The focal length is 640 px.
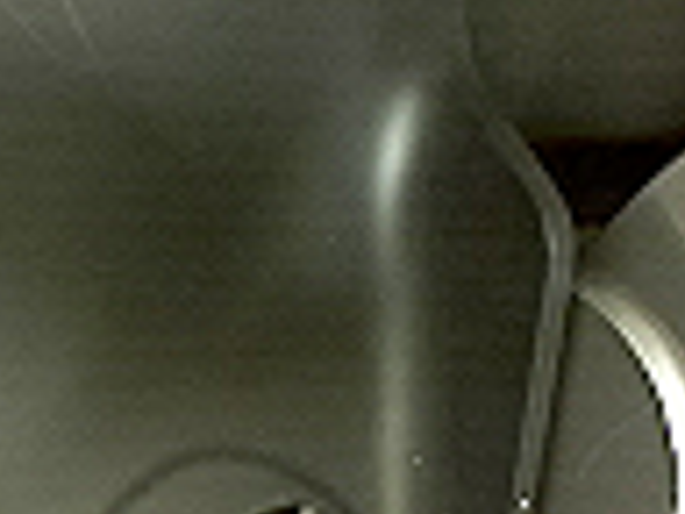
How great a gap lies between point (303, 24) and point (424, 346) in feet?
0.330

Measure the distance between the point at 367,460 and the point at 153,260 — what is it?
0.320 feet

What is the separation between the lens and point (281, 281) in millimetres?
184

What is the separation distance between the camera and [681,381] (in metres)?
0.164

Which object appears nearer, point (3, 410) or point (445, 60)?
point (3, 410)

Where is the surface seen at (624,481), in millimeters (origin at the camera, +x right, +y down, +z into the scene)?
(84, 67, 182)

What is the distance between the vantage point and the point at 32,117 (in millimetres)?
148

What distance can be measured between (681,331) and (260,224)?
118 millimetres

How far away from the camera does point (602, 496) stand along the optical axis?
190 millimetres

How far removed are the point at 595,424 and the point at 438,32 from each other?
12.8cm

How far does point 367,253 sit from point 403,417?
57 millimetres

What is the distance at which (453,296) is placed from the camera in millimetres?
193

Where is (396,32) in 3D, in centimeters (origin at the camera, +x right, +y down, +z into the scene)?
(1.6, -6.5, 18.7)

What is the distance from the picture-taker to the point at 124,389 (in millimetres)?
169

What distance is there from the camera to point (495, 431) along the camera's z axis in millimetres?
199

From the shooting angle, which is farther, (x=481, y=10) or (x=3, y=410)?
(x=481, y=10)

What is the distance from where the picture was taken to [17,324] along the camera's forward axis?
154 millimetres

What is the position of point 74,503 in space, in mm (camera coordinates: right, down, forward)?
(-70, 65, 168)

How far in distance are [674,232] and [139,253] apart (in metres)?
0.139

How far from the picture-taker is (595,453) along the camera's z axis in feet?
0.625

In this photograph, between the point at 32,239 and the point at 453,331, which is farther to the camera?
the point at 453,331

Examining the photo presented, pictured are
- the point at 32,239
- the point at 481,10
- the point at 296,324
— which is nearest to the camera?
the point at 32,239

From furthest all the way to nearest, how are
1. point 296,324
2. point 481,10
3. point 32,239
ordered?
point 481,10, point 296,324, point 32,239
